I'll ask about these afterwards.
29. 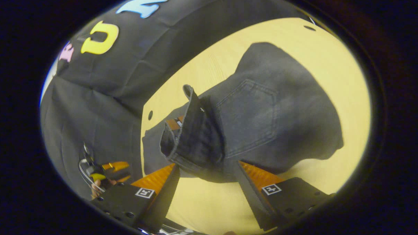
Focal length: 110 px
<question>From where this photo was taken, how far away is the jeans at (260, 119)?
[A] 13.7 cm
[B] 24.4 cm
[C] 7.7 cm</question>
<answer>A</answer>
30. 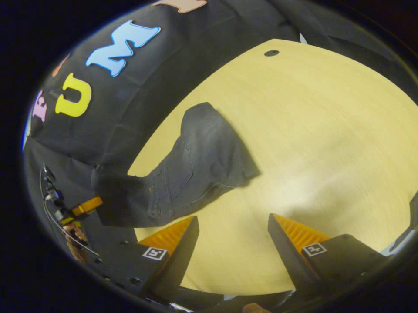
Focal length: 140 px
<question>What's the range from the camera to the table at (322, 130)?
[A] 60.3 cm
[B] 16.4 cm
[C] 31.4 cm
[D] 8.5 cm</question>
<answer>B</answer>
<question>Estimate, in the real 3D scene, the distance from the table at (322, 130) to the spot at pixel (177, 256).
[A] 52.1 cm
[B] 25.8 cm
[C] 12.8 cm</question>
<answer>B</answer>
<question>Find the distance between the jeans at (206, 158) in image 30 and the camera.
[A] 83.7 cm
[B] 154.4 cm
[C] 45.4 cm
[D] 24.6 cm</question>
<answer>D</answer>
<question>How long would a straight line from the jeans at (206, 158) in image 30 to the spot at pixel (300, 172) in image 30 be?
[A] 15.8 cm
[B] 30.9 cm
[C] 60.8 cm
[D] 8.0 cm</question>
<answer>A</answer>
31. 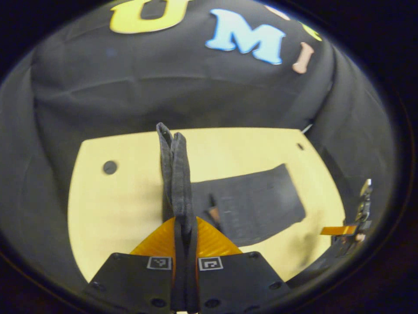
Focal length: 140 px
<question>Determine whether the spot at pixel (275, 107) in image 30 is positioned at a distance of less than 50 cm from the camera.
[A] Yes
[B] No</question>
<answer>A</answer>
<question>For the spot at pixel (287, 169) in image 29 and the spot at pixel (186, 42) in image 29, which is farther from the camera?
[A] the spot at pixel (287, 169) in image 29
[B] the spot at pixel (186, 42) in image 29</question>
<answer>B</answer>
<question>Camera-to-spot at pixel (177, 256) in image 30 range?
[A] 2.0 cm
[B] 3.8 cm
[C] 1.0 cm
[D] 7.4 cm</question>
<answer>D</answer>
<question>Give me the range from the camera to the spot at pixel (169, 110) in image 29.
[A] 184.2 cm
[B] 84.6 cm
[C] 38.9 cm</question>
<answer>C</answer>
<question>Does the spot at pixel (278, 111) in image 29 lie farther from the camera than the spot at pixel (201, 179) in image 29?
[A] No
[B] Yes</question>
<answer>A</answer>
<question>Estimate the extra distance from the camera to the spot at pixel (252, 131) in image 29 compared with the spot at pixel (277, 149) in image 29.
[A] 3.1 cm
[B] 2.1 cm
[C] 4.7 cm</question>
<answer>A</answer>
